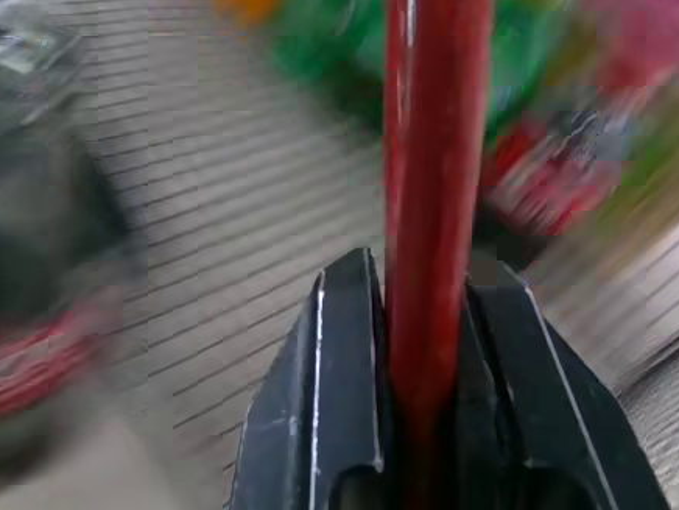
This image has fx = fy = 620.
Say the depth of the point at (x=528, y=322). In inches, please. Format: JSON
Answer:
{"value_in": 2.8}
What distance is the point at (x=492, y=150) from the camera at (inches)? Format: JSON
Answer:
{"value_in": 13.1}
How much is the distance from the point at (x=491, y=317) to the point at (x=360, y=393) (inches)? Format: JSON
Answer:
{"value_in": 0.7}
What's the distance between the point at (x=528, y=322) and the point at (x=383, y=336) (inches)? Format: JSON
Answer:
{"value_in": 0.7}
